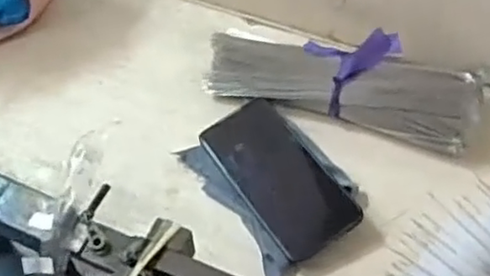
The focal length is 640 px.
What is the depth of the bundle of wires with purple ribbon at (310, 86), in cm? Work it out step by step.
Edges: (207, 74), (479, 116)
True size across the view ≈ 26.5 cm
Apparent size = √((479 − 207)² + (116 − 74)²) = 275 px
Depth = focal length × true size ÷ apparent size = 640 × 26.5 ÷ 275 = 61.7 cm
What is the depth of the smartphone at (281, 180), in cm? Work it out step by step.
Edges: (228, 114), (330, 242)
True size across the view ≈ 15.0 cm
Apparent size = √((330 − 228)² + (242 − 114)²) = 164 px
Depth = focal length × true size ÷ apparent size = 640 × 15.0 ÷ 164 = 58.5 cm
